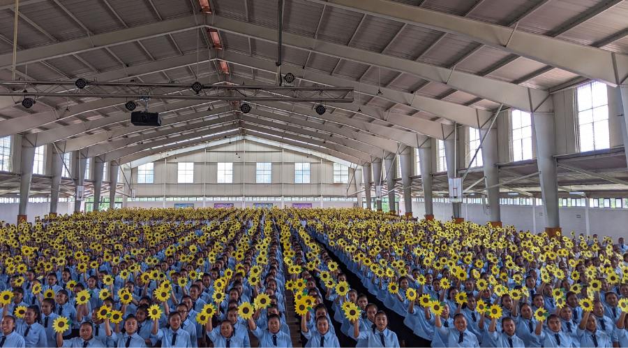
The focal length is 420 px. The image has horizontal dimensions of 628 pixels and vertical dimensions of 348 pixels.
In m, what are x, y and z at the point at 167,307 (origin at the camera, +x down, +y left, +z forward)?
(2.61, 2.87, 8.14)

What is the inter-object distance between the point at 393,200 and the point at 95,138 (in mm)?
28891

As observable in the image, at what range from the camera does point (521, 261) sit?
12.7 meters

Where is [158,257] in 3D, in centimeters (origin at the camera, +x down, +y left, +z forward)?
(315, 587, 1573)

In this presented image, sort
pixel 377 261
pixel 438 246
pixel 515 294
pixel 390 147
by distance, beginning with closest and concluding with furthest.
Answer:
pixel 515 294, pixel 377 261, pixel 438 246, pixel 390 147

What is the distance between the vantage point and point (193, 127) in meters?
41.9

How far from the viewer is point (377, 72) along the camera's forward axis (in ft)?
71.0

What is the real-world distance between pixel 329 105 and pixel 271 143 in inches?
1195

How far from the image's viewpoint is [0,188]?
35.4 meters

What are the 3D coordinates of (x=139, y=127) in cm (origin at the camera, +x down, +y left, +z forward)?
(-410, 1540, 3681)

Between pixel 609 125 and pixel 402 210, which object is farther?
pixel 402 210

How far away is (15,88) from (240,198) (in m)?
40.5

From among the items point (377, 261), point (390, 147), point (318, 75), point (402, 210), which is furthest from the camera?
point (402, 210)

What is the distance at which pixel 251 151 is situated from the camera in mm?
60406

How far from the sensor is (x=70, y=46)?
55.5 feet

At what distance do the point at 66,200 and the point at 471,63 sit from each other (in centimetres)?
4947

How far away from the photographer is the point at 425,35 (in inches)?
632

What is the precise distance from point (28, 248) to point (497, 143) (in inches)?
955

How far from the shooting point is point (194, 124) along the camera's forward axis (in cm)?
4225

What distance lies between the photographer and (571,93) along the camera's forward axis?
1906cm

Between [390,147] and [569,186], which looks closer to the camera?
[569,186]

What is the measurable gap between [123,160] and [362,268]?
46.3 meters
